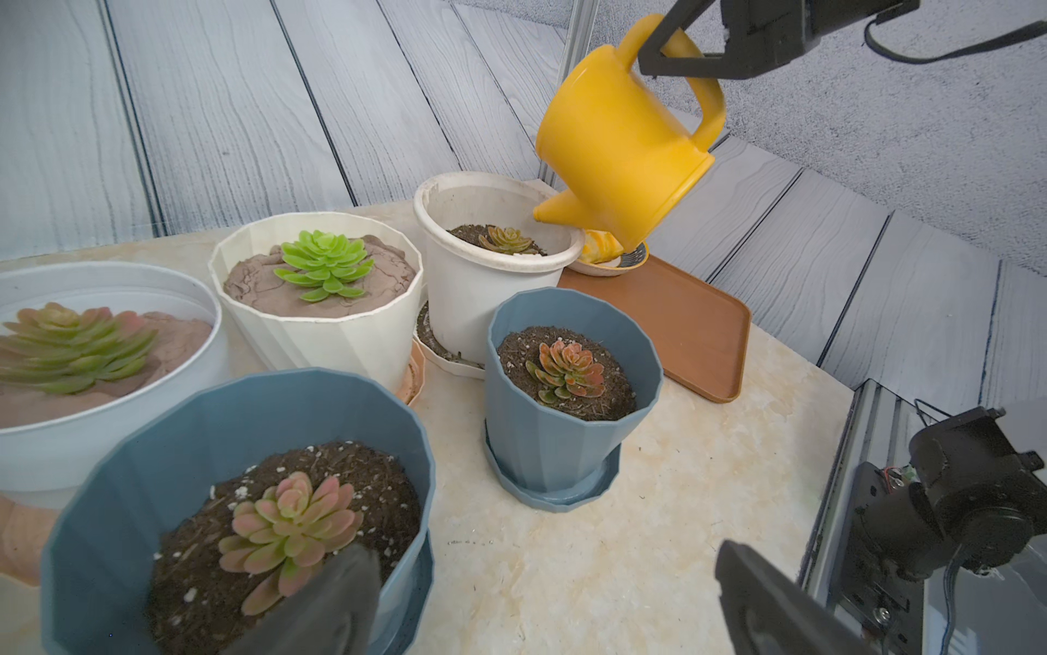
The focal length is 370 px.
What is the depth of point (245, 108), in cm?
42.7
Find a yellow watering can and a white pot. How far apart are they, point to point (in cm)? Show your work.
Yellow watering can: at (617, 165), depth ≈ 27.7 cm
White pot: at (481, 296), depth ≈ 33.6 cm
Difference across the image ≈ 14.1 cm
Depth difference = 33.6 − 27.7 = 5.9 cm
Total distance = √(difference across the image² + depth difference²) = √(14.1² + 5.9²) = 15.3 cm
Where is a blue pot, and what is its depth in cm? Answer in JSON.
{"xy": [227, 443], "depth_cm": 19.2}
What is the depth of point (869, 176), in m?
0.516
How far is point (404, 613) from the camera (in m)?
0.230
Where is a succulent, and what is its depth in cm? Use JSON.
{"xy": [505, 238], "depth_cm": 37.6}
